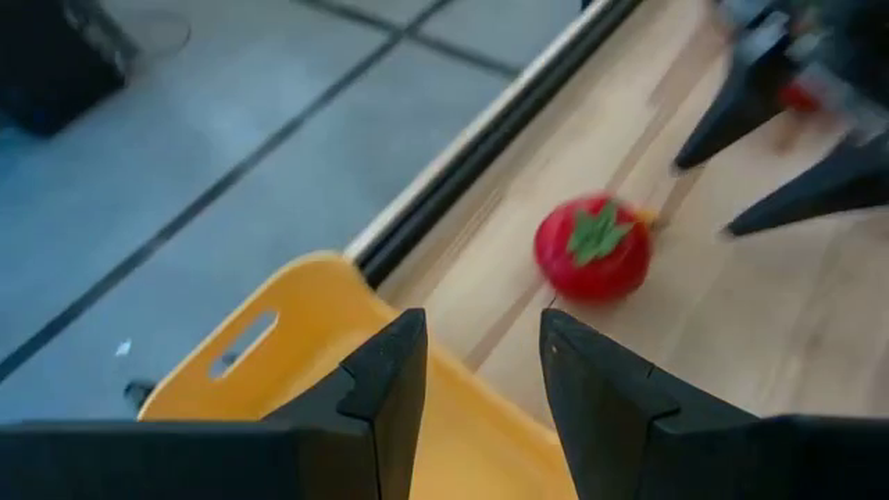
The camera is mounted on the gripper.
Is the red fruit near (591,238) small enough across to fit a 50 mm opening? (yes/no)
no

